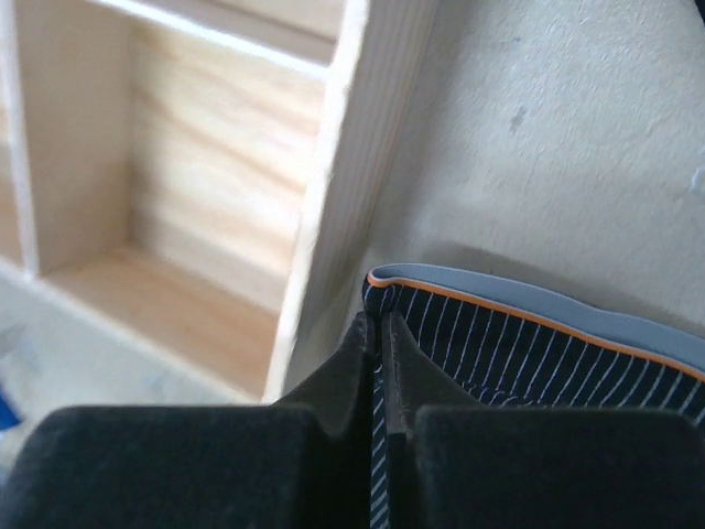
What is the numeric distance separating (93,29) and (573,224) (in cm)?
17.4

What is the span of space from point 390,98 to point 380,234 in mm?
54

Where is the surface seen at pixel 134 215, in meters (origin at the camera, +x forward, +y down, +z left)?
(0.221, -0.022, 0.097)

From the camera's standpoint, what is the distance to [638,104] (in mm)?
127

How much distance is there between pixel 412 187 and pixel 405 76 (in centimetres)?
3.8

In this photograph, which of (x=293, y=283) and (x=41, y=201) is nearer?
(x=293, y=283)

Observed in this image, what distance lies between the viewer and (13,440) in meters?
0.371

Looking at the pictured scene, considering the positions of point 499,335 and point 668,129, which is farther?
point 499,335

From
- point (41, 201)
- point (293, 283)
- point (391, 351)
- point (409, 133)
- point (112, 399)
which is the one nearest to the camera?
point (391, 351)

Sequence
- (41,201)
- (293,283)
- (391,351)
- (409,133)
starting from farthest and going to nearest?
(41,201), (409,133), (293,283), (391,351)

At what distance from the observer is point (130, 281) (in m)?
0.204

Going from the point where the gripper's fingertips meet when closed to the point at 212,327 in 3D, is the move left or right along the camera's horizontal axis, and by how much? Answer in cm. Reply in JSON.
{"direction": "left", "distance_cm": 6.3}

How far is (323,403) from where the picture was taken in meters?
0.079

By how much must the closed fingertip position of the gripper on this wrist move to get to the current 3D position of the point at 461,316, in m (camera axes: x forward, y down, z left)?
(0.007, 0.000, -0.027)

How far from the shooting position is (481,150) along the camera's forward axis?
150 mm

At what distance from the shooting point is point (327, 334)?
0.177 meters

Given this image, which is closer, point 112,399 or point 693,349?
point 693,349

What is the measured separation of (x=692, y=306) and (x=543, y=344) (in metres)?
0.046

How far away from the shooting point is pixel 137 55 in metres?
0.189

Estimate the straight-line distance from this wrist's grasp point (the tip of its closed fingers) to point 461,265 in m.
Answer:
0.039

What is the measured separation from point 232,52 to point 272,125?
0.091 ft

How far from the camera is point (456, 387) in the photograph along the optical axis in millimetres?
87

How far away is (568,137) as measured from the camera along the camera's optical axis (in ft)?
0.452

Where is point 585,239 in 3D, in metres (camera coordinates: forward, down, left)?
(0.146, -0.008, -0.073)

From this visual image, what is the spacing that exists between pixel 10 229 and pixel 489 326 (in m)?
0.205

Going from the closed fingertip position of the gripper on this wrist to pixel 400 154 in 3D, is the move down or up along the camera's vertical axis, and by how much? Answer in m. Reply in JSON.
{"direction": "up", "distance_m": 0.055}

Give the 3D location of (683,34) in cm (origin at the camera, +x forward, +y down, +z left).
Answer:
(11.8, -5.9, -8.5)
